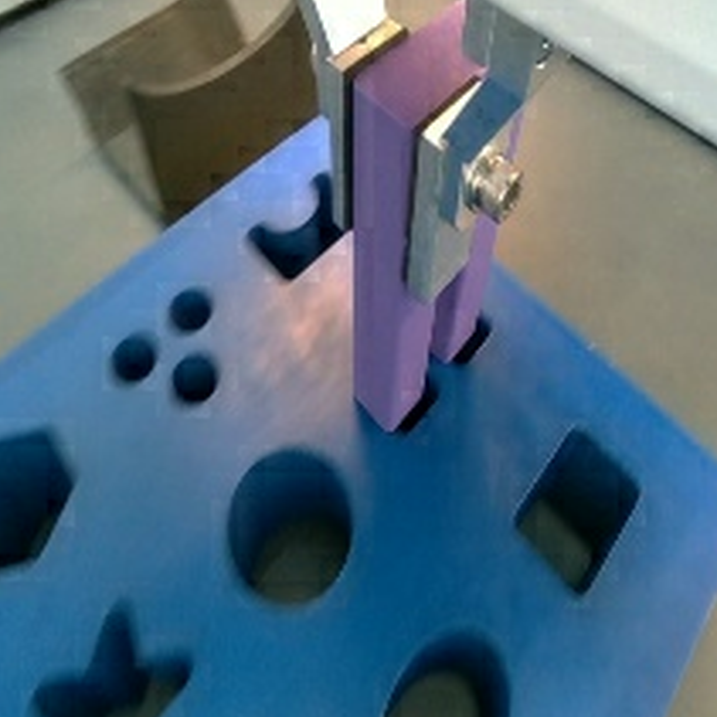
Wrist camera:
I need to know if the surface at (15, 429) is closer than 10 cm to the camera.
no
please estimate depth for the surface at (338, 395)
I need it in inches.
7.9 in
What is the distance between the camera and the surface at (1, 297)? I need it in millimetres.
282 mm
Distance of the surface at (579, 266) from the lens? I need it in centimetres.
29.6 cm
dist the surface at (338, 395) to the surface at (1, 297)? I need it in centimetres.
20.3 cm
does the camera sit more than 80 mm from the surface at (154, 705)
yes
